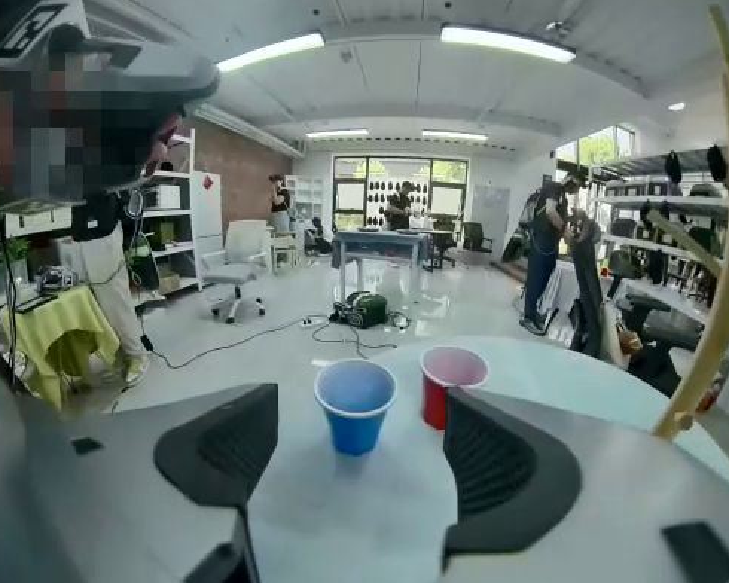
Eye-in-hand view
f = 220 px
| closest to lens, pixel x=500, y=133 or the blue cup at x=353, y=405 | The blue cup at x=353, y=405. |
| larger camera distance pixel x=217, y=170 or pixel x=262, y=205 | Pixel x=262, y=205. |
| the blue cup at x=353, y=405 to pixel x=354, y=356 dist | 1.4 meters. |
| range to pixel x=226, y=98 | 2.5 meters. |
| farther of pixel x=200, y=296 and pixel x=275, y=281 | Pixel x=275, y=281. |
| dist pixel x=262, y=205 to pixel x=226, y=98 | 2.3 meters. |
